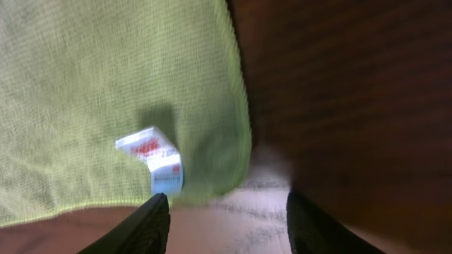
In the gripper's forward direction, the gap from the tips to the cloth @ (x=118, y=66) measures 4 centimeters.
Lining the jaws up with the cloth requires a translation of 5 centimeters to the left and 5 centimeters up.
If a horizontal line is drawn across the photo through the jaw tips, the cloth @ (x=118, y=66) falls above it.
